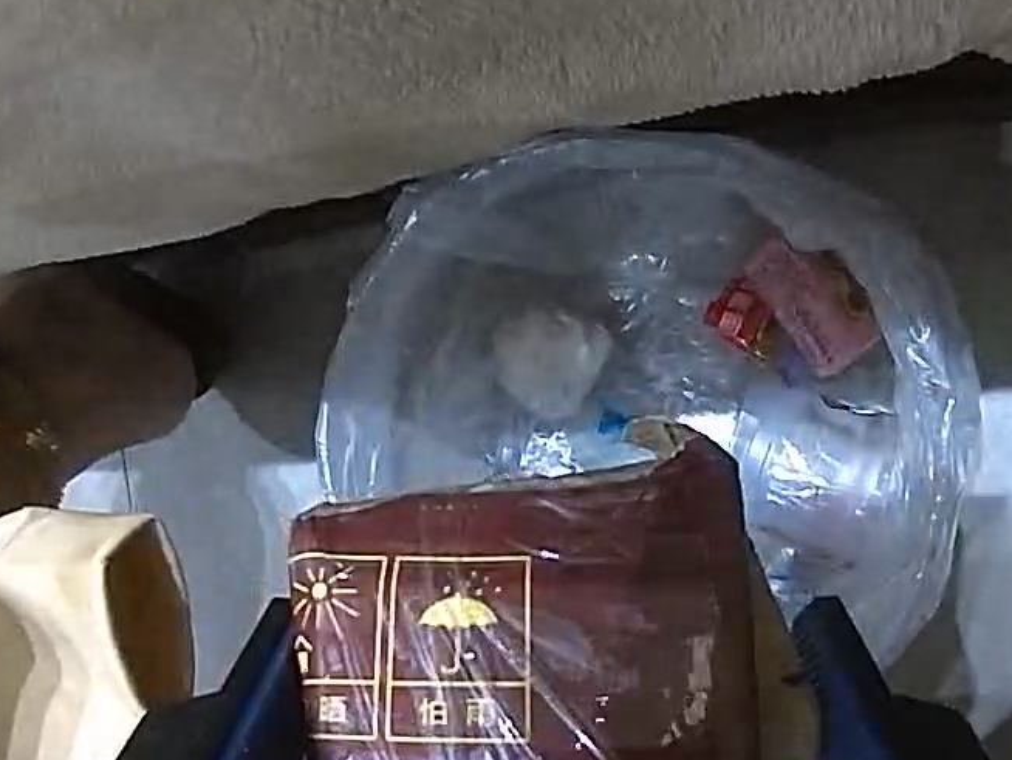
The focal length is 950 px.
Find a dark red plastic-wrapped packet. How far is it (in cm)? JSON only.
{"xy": [528, 670], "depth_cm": 10.0}
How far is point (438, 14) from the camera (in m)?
0.11
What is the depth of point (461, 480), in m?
0.46
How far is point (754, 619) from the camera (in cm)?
10.6
